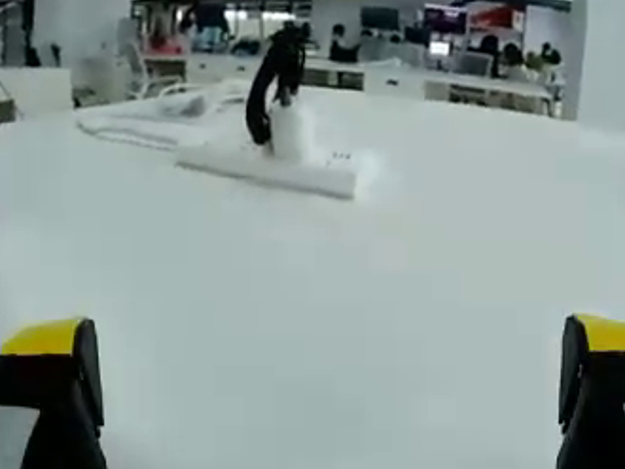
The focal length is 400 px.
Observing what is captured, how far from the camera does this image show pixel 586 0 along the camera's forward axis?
6.584 ft

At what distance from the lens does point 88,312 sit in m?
0.186

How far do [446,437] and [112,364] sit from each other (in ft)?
0.460

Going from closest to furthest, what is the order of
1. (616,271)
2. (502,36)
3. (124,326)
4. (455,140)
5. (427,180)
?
(124,326)
(616,271)
(427,180)
(455,140)
(502,36)

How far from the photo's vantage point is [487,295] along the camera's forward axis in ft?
0.750

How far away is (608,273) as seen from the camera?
23.9 cm

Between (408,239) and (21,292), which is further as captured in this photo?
(408,239)

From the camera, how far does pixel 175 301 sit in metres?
0.209

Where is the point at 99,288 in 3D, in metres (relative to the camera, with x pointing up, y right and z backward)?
(-0.036, -0.122, -0.208)

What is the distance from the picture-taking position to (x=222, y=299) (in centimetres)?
21.7

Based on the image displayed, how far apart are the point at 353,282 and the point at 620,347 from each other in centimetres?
17.5

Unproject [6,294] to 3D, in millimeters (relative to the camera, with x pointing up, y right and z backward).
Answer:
(-46, -177, -183)

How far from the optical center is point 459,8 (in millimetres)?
4484

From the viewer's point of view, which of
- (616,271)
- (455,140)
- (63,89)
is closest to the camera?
(616,271)

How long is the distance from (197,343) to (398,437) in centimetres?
9.9

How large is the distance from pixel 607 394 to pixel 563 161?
0.552 metres

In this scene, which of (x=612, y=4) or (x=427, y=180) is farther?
(x=612, y=4)

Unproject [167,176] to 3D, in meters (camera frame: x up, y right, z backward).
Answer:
(0.053, -0.145, -0.380)

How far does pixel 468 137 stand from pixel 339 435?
1.971 ft

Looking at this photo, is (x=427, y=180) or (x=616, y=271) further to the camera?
(x=427, y=180)

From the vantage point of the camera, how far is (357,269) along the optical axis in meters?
0.258

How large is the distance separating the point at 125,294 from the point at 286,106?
21.2 cm

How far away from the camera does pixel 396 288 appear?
24.0 centimetres
